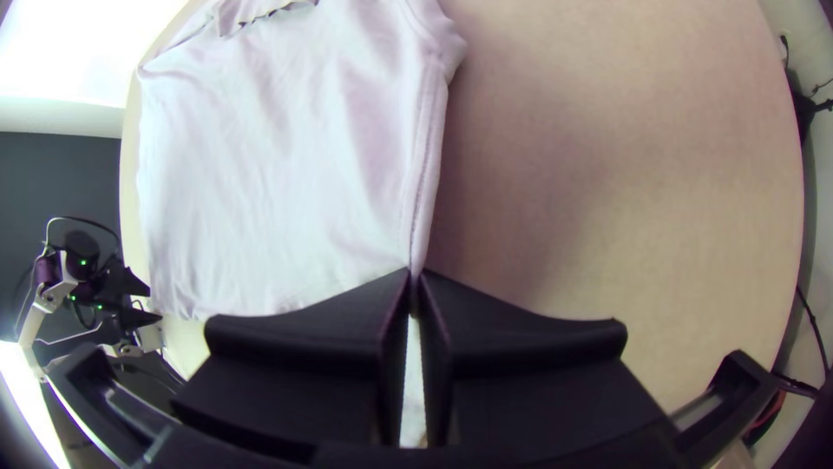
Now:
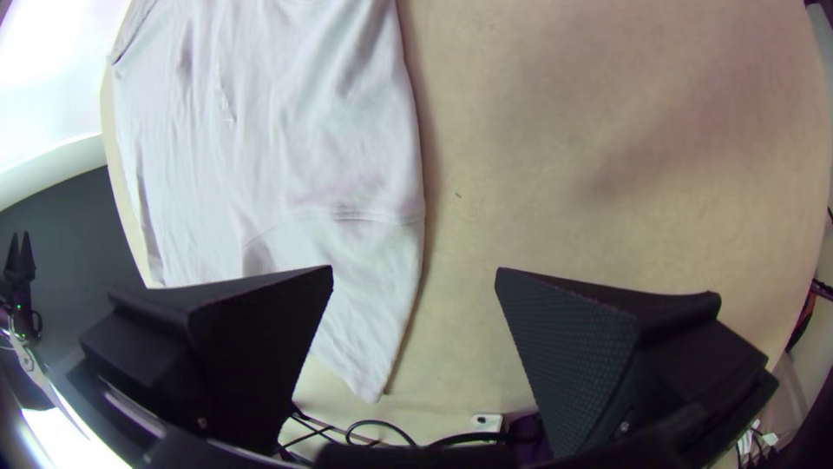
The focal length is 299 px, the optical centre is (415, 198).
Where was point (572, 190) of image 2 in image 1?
[563, 299]
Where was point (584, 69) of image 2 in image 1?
[594, 208]
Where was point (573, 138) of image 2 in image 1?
[573, 260]
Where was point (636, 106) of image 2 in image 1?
[627, 241]
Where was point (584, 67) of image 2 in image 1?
[594, 207]
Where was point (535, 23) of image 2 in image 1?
[566, 166]
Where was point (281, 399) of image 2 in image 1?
on the gripper
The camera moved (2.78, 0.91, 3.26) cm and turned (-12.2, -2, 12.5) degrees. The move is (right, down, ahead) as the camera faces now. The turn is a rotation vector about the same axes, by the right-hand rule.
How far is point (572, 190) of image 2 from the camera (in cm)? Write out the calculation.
In image 1: (563, 299)
Lens distortion: too large to triangulate
Estimated depth ≈ 12.5 cm
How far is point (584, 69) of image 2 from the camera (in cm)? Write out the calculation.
In image 1: (594, 208)
Lens distortion: too large to triangulate
Estimated depth ≈ 10.6 cm
